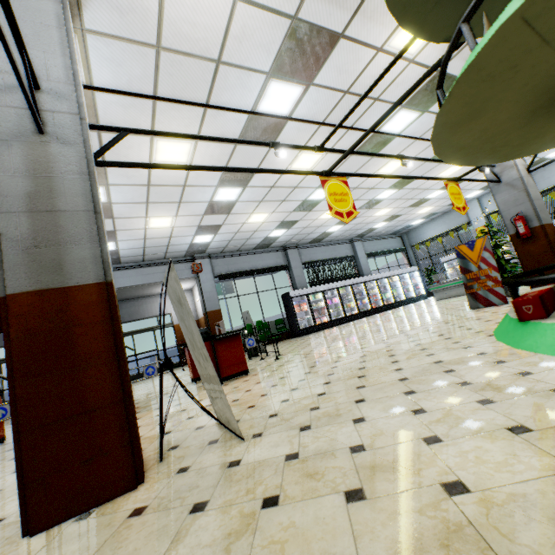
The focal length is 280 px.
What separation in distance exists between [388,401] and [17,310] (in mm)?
2952

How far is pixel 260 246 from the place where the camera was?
14.7 m

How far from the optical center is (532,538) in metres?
0.91

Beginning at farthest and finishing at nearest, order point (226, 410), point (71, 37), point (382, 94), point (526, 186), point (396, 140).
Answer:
point (396, 140) > point (526, 186) > point (382, 94) > point (71, 37) > point (226, 410)

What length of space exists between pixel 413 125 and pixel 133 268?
11454mm

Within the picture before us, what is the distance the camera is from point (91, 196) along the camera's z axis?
2369mm

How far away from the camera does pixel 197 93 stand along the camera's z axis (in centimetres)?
476

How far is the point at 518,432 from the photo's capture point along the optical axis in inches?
58.7

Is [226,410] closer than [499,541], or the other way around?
[499,541]

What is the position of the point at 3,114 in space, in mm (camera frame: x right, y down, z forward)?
(-2209, -1313, 2240)

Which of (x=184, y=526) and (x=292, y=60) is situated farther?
(x=292, y=60)

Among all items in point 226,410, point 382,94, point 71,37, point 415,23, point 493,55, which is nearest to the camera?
point 493,55

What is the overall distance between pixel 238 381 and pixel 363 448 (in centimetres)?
394

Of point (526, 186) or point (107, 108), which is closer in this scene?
point (107, 108)

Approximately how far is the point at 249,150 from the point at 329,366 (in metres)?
5.17

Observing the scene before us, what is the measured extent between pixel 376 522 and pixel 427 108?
27.4 feet

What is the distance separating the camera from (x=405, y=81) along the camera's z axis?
5.75 meters

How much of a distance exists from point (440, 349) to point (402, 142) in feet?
21.8

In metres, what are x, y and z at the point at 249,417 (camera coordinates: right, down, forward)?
(-0.30, 1.50, 2.97)

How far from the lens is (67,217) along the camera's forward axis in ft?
7.38

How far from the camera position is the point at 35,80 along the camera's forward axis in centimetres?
233

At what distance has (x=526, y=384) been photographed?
2.03 meters

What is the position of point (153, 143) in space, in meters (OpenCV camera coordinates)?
(-2.51, -2.72, 5.63)
